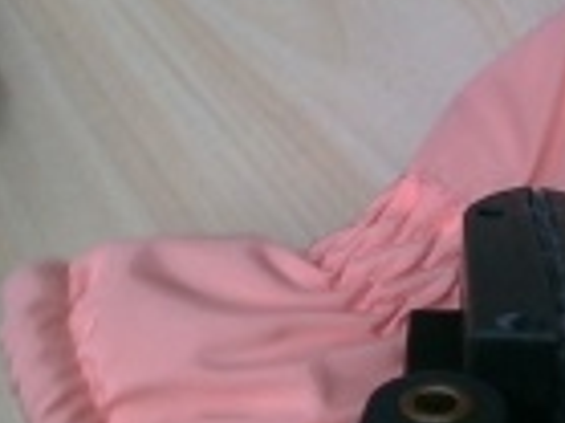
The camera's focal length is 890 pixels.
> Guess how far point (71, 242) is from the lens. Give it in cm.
17.8 cm
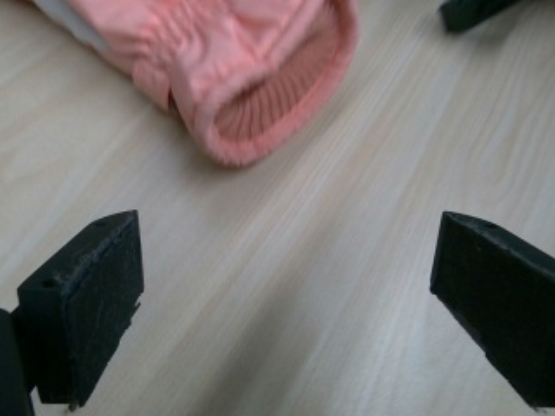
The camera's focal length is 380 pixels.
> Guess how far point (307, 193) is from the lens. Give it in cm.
17.0 cm
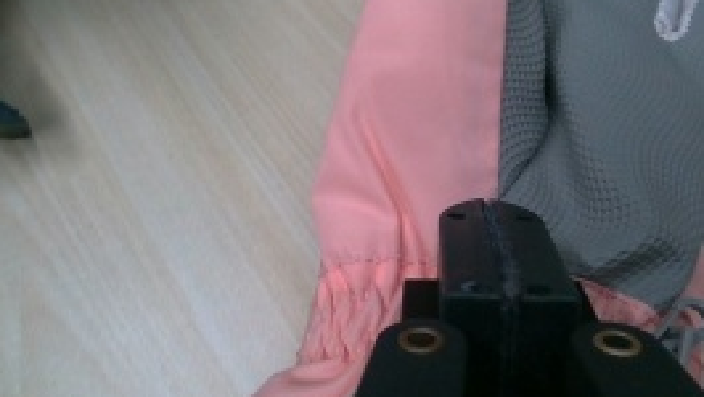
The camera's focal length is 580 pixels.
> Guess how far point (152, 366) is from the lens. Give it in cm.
15.6 cm
